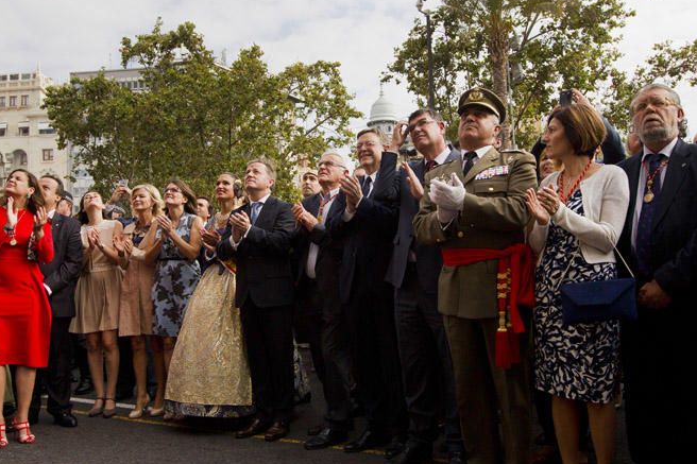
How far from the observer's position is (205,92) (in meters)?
26.5

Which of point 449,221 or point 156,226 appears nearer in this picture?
point 449,221

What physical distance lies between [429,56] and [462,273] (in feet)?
54.2

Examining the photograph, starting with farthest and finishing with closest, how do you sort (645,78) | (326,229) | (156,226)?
1. (645,78)
2. (156,226)
3. (326,229)

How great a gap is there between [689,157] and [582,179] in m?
0.54

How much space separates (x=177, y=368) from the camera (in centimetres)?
603

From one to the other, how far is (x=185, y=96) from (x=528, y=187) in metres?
24.2

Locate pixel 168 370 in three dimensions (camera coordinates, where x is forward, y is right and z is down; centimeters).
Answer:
(643, -162, 124)

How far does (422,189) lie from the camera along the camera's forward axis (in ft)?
15.4

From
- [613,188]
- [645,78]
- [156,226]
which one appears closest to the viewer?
[613,188]

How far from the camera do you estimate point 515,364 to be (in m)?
4.10

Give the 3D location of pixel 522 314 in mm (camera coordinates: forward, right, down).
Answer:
(4138, 994, 475)

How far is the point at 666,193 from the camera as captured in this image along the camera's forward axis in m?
3.82

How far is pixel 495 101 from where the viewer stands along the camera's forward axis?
4470mm

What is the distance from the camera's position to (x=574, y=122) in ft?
12.9

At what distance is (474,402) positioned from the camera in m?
4.26

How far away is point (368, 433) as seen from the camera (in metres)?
5.34

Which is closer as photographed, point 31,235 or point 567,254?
point 567,254

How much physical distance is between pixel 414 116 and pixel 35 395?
415 centimetres

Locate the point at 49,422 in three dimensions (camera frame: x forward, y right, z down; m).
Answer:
(6.35, -2.67, 1.70)

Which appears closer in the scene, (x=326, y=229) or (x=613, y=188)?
(x=613, y=188)

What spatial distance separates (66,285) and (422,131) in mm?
3586

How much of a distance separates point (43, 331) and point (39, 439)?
859mm
